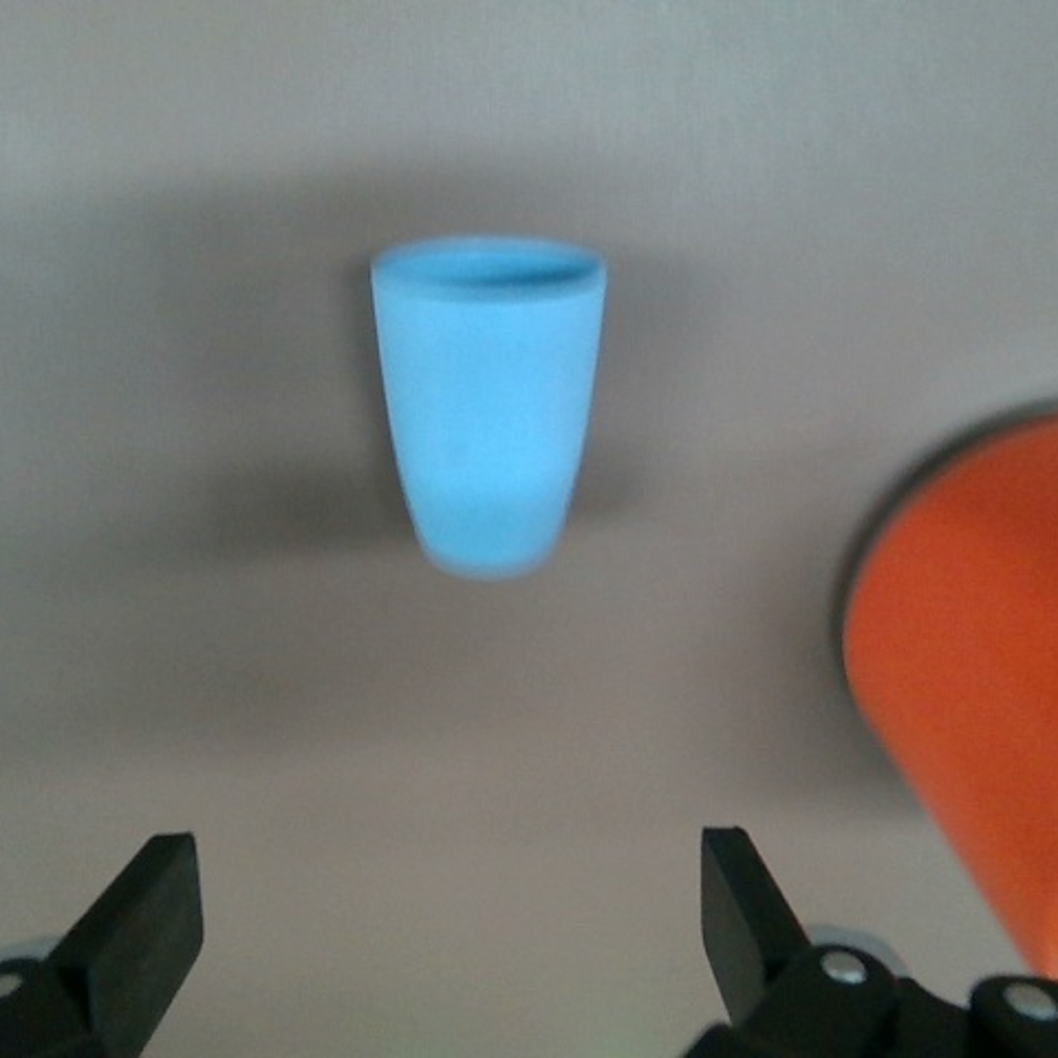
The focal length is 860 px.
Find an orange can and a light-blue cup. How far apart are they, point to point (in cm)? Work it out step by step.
Orange can: at (1023, 611), depth: about 26.8 cm
Light-blue cup: at (486, 318), depth: about 25.8 cm
Difference across the image: about 19.2 cm
Depth difference = 26.8 - 25.8 = 1.0 cm
Total distance = sqrt(difference across the image^2 + depth difference^2) = sqrt(19.2^2 + 1.0^2) = 19.2 cm
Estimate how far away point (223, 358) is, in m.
0.326
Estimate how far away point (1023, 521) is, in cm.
29.2
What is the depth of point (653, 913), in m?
0.445
